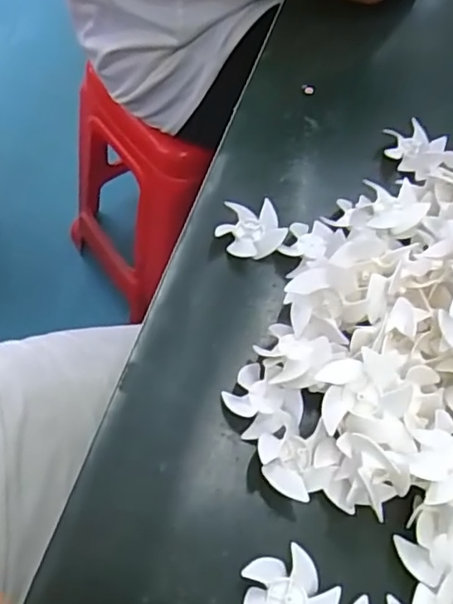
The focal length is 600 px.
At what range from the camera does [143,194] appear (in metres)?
0.909

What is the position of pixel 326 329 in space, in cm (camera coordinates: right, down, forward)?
(5.3, 1.5, 32.3)

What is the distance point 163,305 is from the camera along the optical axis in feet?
1.167

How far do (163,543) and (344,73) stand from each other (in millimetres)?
410

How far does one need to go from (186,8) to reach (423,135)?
0.353 meters

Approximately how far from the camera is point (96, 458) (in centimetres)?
31.0

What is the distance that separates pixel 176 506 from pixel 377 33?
1.407ft

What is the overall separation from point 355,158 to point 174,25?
35.2 cm

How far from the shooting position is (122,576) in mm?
284

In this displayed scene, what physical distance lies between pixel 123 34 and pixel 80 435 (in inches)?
18.86

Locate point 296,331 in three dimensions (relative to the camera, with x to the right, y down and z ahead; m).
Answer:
(0.038, 0.016, 0.328)

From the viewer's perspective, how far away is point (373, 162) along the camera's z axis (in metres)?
0.425

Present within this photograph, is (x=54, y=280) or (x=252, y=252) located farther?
(x=54, y=280)

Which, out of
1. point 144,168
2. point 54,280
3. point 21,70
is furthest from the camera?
point 21,70

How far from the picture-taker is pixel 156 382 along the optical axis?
1.095 ft

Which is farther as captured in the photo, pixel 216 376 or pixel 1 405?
pixel 1 405

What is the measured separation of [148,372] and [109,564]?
0.322ft

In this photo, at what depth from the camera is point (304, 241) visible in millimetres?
374

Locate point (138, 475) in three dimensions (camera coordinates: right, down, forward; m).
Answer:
(-0.045, 0.089, 0.310)

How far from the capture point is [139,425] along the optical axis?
1.055 feet

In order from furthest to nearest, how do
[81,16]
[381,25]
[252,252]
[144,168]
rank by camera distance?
[144,168] > [81,16] > [381,25] > [252,252]

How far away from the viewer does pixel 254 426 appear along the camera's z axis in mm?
318

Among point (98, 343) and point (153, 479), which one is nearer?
point (153, 479)
